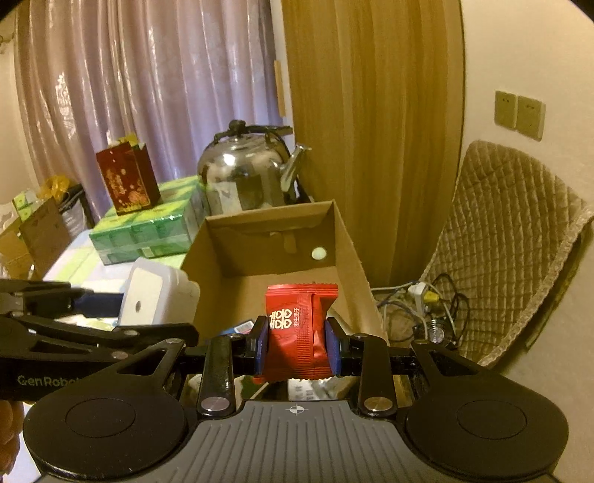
> Which has the lower depth value, pixel <367, 368> or pixel <429, 97>?
pixel <367, 368>
> Now determine: the red candy packet @ <299, 331> or pixel <500, 282>, which is farther from the camera?
pixel <500, 282>
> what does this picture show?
a gripper holding a small red packet in front of an open cardboard box, with a kettle, a table and a quilted chair behind it.
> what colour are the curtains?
pale pinkish purple
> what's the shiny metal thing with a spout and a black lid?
a kettle
